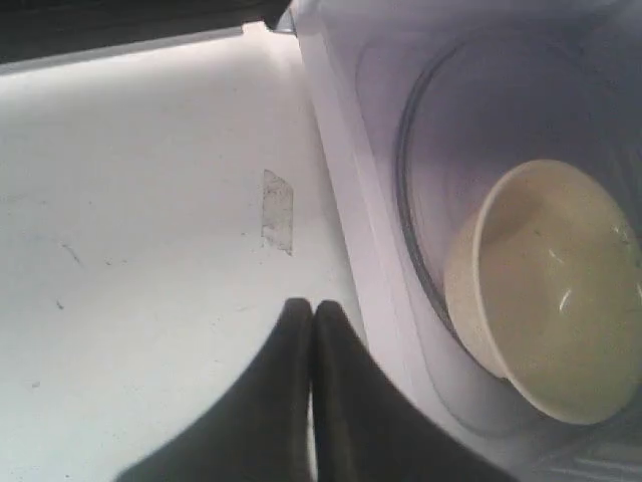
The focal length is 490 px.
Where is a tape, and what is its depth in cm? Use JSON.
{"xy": [279, 209], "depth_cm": 30.5}
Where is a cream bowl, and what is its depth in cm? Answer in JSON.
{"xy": [553, 292], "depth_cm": 31.8}
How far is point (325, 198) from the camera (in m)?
0.323
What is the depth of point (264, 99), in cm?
33.0
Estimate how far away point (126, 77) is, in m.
0.295
